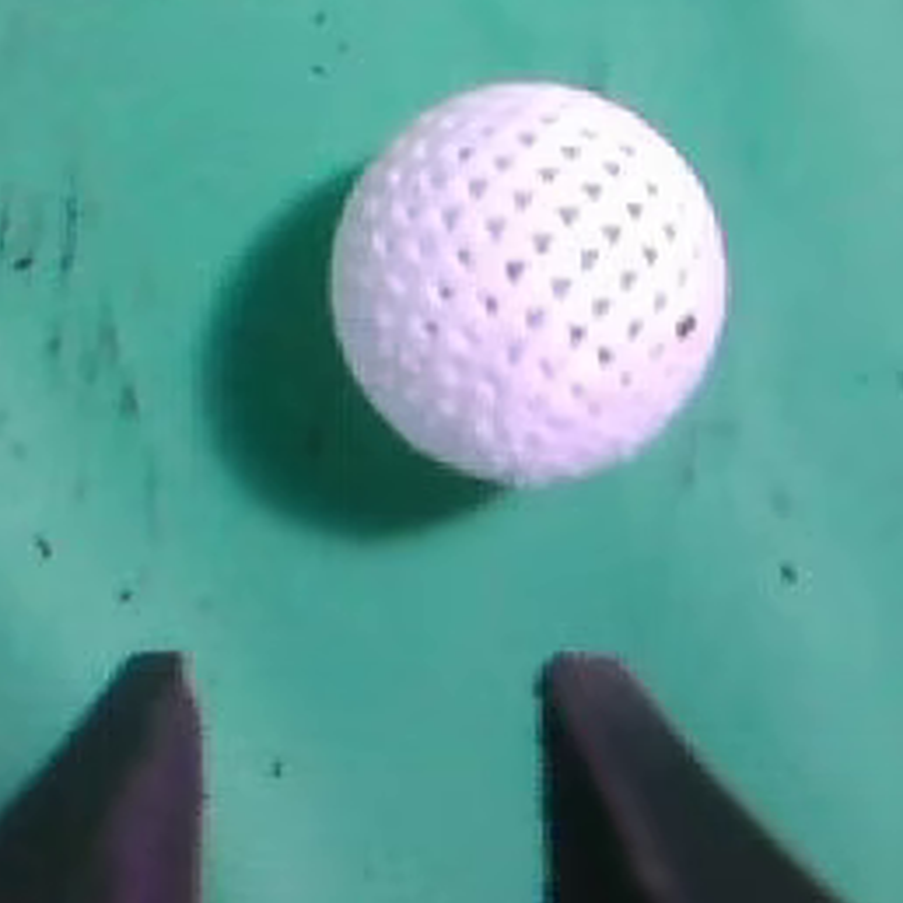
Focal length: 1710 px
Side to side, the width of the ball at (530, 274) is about 39 millimeters.
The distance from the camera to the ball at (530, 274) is 162 millimeters.
